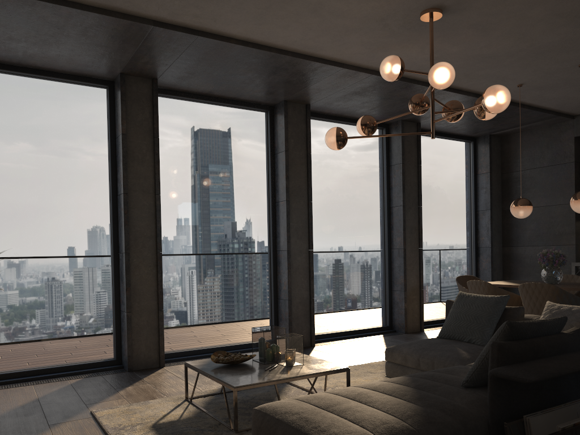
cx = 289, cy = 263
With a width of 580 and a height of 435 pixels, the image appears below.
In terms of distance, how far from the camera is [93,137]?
5.16 metres

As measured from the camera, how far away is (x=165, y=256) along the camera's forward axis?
5556 millimetres

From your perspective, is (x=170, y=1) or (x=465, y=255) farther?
(x=465, y=255)

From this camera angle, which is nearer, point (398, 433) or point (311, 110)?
point (398, 433)

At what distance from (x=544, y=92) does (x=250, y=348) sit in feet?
15.5

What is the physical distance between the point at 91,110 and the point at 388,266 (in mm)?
4349

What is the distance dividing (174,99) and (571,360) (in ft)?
15.5

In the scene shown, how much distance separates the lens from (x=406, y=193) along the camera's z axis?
7.10 m

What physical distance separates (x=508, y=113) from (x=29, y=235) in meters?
6.10

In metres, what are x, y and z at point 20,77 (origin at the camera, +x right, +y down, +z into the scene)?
(-2.59, -1.78, 4.81)

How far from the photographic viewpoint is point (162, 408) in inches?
148

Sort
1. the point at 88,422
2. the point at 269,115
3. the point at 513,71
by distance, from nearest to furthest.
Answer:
the point at 88,422
the point at 513,71
the point at 269,115

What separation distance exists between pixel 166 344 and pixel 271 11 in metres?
3.54

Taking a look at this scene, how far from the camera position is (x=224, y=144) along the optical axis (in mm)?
5919

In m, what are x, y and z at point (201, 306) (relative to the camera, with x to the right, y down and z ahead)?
(-1.02, 0.49, 5.78)

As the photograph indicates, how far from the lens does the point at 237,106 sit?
6.00 meters

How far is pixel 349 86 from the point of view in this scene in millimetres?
5560

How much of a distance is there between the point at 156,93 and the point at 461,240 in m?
5.28

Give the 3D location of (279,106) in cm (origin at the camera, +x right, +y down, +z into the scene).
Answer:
(-13, -191, 609)

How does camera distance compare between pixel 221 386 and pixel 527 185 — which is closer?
pixel 221 386

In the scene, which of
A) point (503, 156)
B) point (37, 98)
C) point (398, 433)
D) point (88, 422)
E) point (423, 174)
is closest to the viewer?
point (398, 433)

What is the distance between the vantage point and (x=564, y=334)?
279 centimetres

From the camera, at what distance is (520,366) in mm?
2446
